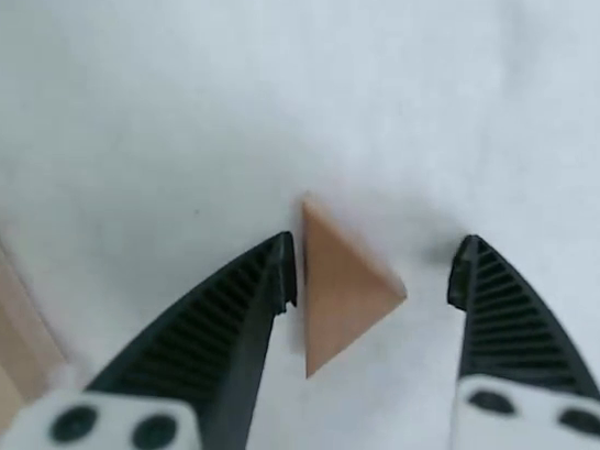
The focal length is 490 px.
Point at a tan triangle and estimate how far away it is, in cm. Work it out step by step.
Location: (340, 297)
Endpoints: (302, 286), (401, 281)
Span in pixels = √((401 - 302)² + (286 - 281)²) = 99 px
True span ≈ 2.5 cm
Distance = focal length × true span / span in pixels = 490 × 2.5 / 99 = 12.4 cm
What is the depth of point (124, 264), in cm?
12.6
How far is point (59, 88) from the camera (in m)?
0.11
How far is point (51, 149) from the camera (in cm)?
11.8
